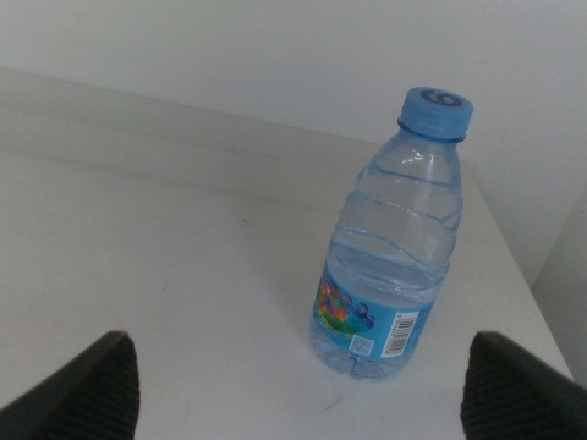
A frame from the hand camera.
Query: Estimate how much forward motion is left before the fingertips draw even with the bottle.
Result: The bottle: 14.6 centimeters.
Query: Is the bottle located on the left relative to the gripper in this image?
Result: no
